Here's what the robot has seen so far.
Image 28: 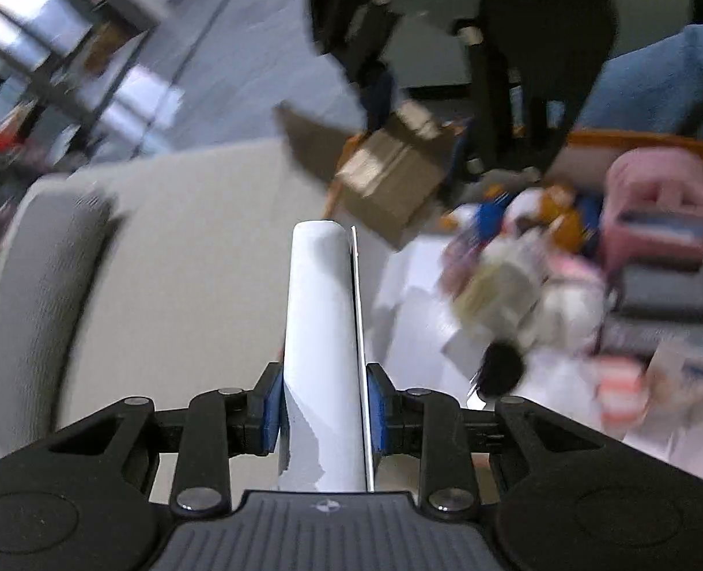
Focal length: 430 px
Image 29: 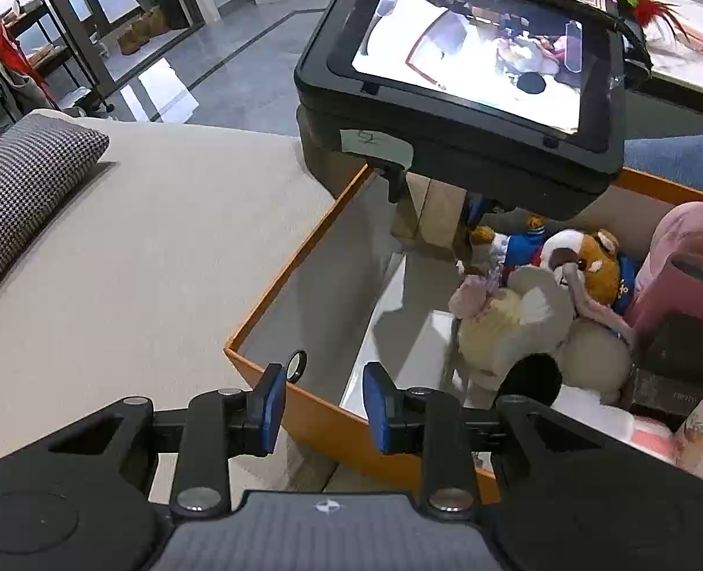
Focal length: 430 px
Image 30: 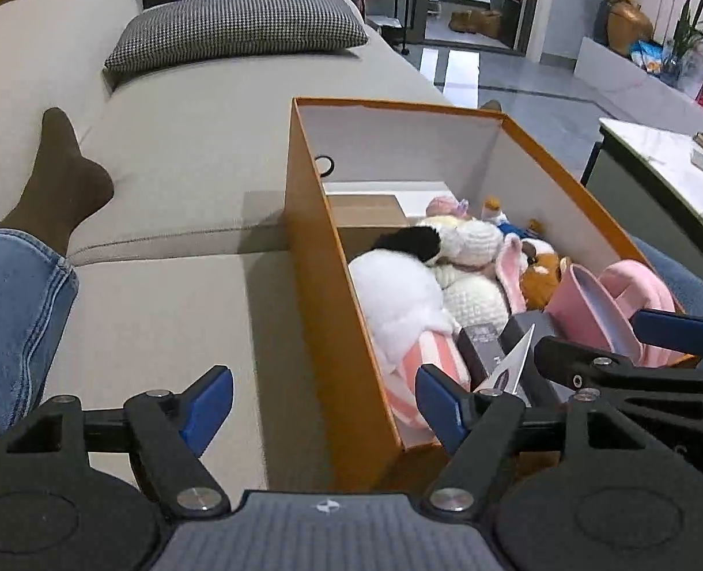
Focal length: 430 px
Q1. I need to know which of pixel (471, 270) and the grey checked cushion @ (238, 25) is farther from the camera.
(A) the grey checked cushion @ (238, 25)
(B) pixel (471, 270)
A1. A

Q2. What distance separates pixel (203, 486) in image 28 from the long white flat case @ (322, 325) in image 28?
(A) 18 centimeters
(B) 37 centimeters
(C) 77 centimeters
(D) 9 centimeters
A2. D

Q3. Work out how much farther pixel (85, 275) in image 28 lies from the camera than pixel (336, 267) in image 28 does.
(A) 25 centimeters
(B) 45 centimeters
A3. B

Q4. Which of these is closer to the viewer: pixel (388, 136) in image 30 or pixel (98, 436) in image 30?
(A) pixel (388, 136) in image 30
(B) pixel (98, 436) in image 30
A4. B

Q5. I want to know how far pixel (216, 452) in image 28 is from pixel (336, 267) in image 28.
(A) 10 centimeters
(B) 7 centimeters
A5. A

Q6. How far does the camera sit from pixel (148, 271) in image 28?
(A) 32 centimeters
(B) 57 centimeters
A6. B

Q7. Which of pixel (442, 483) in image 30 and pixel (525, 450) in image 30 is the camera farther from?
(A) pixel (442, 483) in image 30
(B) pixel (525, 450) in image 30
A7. B

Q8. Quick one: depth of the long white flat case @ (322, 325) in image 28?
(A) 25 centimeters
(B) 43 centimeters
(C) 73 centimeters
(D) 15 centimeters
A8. D

